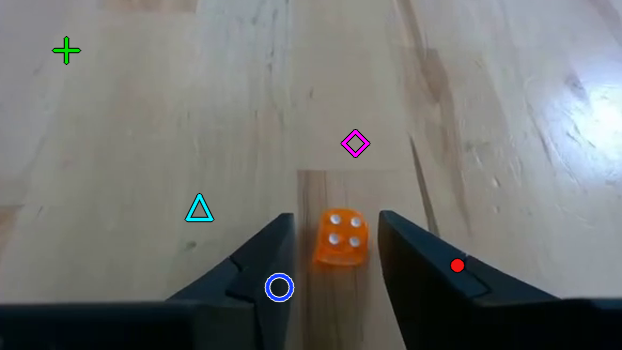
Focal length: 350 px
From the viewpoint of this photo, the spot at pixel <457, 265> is 70mm away.
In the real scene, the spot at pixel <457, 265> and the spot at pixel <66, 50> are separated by 161mm, point to point.
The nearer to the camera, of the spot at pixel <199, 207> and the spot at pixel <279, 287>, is the spot at pixel <279, 287>.
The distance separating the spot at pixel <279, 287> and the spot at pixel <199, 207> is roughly 48mm.
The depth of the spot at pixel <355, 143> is 130mm.
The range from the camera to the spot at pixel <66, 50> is 139mm.
